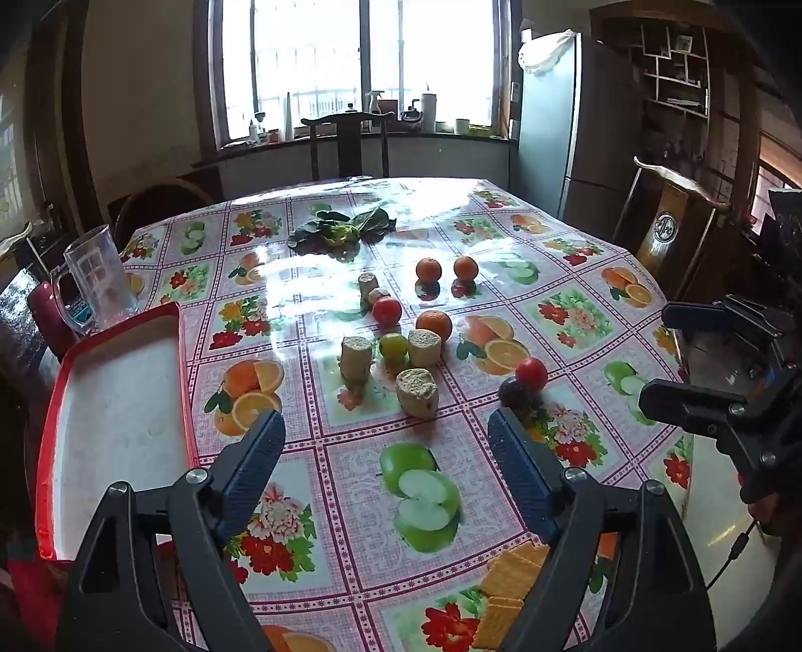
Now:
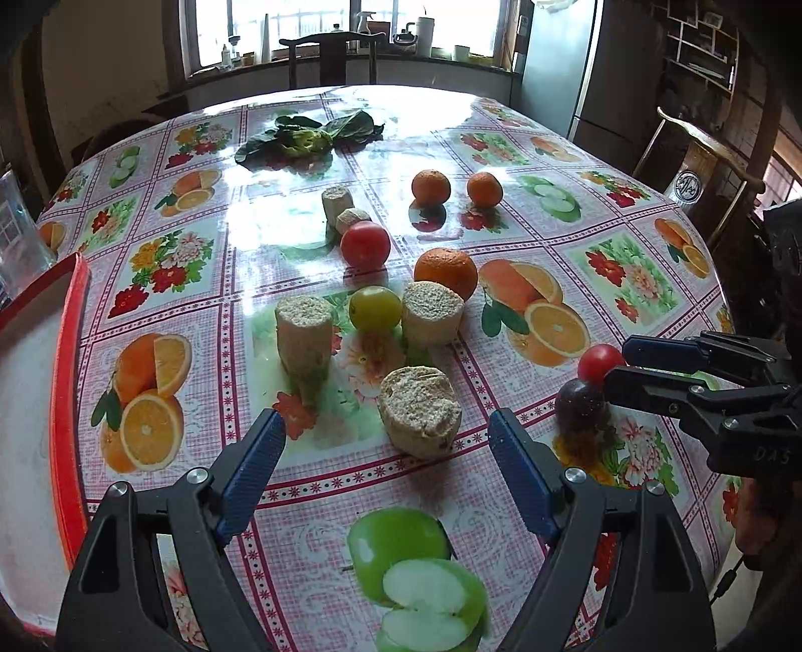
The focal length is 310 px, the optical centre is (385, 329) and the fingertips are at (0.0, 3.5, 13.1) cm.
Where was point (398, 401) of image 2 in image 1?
[405, 383]
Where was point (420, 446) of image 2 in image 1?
[417, 407]
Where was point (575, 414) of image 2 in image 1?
[509, 396]
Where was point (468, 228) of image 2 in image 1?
[453, 297]
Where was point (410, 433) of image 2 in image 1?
[411, 397]
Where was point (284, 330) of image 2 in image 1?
[345, 353]
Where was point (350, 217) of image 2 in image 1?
[377, 293]
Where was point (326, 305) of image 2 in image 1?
[368, 341]
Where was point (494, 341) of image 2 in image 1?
[464, 362]
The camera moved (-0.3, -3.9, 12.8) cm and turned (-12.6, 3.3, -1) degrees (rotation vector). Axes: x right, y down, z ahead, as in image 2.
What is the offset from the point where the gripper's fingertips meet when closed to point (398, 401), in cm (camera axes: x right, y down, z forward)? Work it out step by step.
Same point in image 1: (405, 383)
Lens distortion: small
Without the rotation = (405, 383) rotated by (12.6, -3.3, 1) degrees = (387, 314)
Disparity in y = 314 - 401 = -87 px
Pixels from centre = 314 - 329 = -15 px
Depth = (focal length * move down - pixels from centre * move ahead) / disparity = (310 * (-3.9) - (-15) * 12.8) / (-87) = (-1209 - (-192)) / (-87) = -1017 / (-87) = 11.7 cm
Right of the camera = (x - centre x) * depth / focal length = (398 - 385) * 11.7 / 310 = 0.5 cm
Down from the camera = (y - centre y) * depth / focal length = (401 - 329) * 11.7 / 310 = 2.7 cm
From the fingertips = (right, down, depth) - fingertips = (0.5, 2.7, 11.7) - (0.0, 3.5, 13.1) = (0.5, -0.8, -1.4) cm
Between the fingers? maybe
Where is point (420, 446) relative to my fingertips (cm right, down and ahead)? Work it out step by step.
Same point in image 1: (417, 407)
Lens distortion: small
Without the rotation = (417, 407) rotated by (12.6, -3.3, 1) degrees = (398, 337)
Disparity in y = 337 - 446 = -109 px
Pixels from centre = 337 - 329 = 8 px
Depth = (focal length * move down - pixels from centre * move ahead) / disparity = (310 * (-3.9) - 8 * 12.8) / (-109) = (-1209 - 102.4) / (-109) = -1311.4 / (-109) = 12.0 cm
Right of the camera ~ 1.5 cm
Down from the camera ~ 4.8 cm
From the fingertips = (right, down, depth) - fingertips = (1.5, 4.8, 12.0) - (0.0, 3.5, 13.1) = (1.5, 1.3, -1.1) cm
Between the fingers? yes
